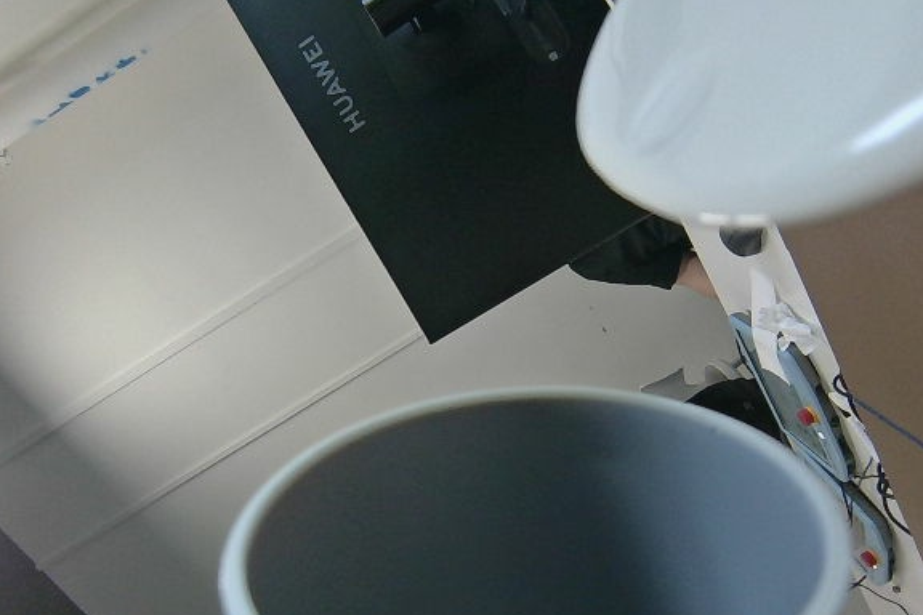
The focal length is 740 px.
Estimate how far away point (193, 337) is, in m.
2.71
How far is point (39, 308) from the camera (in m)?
2.68
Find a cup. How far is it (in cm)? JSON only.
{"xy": [544, 562], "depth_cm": 14.1}
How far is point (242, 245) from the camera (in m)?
2.64
